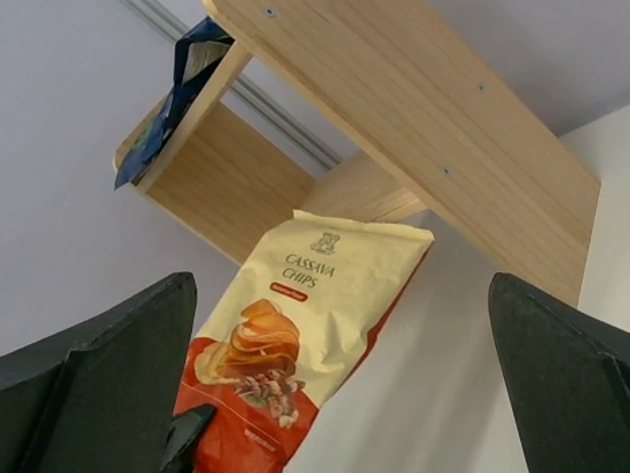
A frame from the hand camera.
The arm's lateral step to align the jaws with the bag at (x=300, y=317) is 0.038 metres left.
